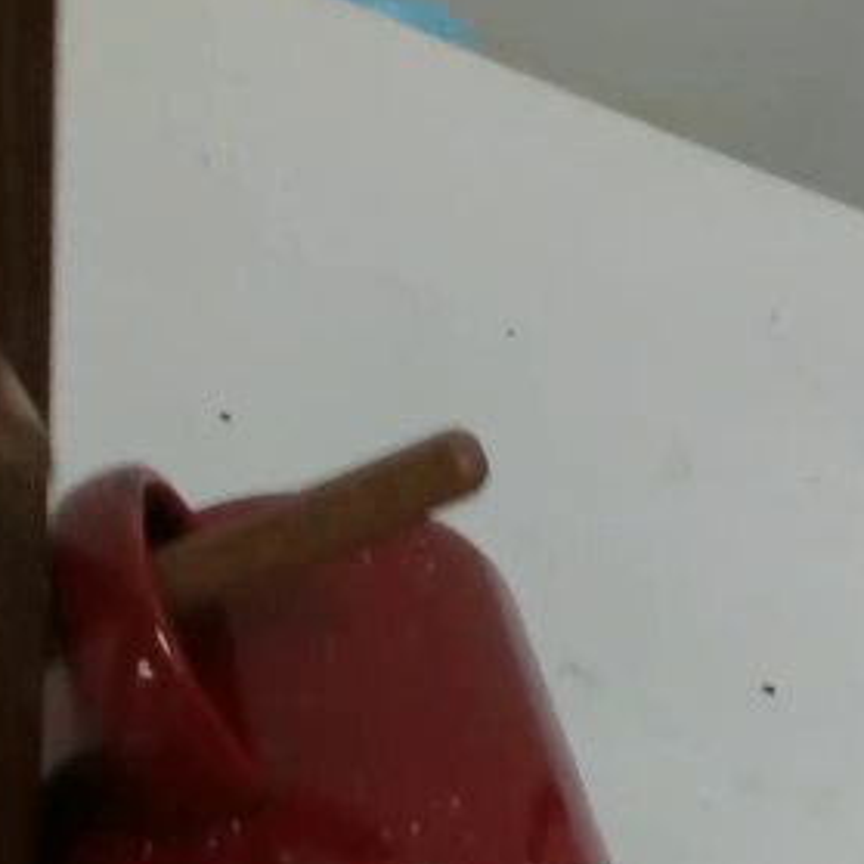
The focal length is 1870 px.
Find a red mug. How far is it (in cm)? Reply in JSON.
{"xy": [332, 757], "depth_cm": 25.6}
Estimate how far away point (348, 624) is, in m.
0.276
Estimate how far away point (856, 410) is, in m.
0.518
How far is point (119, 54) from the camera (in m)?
0.581
